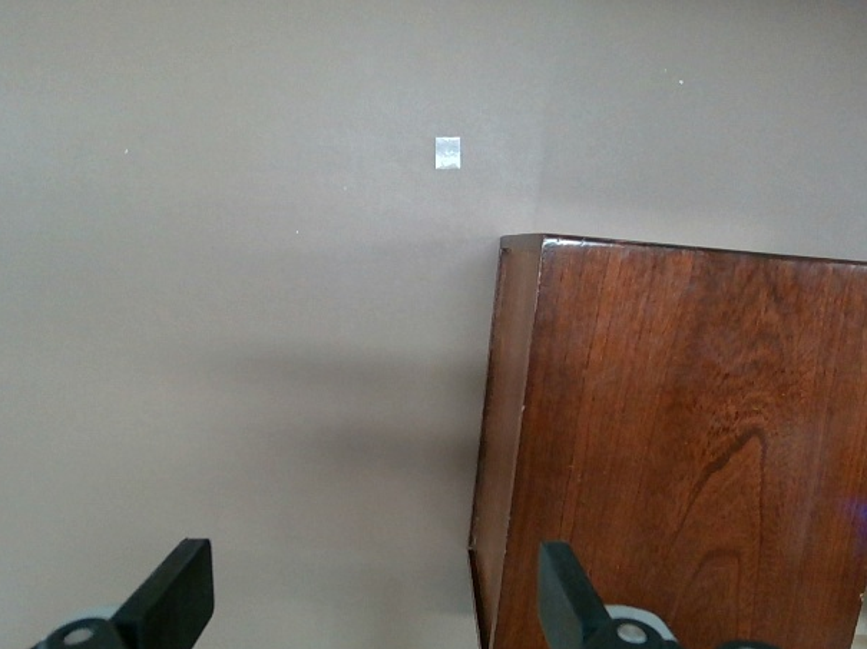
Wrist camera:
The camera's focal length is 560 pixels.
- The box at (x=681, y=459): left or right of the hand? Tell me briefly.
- right
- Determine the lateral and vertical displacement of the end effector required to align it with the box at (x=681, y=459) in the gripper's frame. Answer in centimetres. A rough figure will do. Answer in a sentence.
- You'd move 19 cm right and 3 cm down.
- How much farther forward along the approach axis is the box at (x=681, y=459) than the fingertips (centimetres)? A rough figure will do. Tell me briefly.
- Around 20 cm forward.
